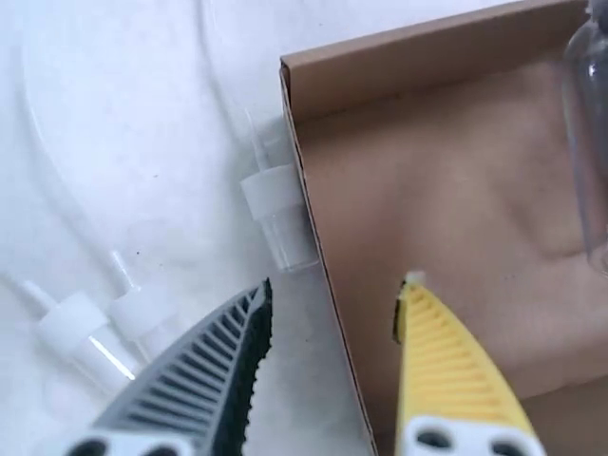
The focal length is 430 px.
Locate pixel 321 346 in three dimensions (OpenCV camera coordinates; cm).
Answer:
(0.7, 5.1, 18.6)

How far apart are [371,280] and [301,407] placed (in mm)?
62

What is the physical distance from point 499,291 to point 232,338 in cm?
13.4

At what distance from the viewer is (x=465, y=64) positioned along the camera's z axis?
0.574ft

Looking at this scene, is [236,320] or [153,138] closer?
[236,320]

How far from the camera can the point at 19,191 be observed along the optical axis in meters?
0.185

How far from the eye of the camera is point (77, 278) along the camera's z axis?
0.183m

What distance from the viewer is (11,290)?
0.182m

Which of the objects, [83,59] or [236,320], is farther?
[83,59]

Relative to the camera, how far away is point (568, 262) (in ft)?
0.632

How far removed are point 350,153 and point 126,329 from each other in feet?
0.384

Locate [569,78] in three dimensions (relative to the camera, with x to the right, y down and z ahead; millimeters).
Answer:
(122, -70, 198)

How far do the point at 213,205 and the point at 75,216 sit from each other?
5.9 centimetres

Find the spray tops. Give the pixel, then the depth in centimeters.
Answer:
[276, 217], 18.0 centimeters

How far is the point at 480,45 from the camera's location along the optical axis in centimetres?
15.9

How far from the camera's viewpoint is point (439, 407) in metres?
0.084

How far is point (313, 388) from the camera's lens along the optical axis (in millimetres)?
184
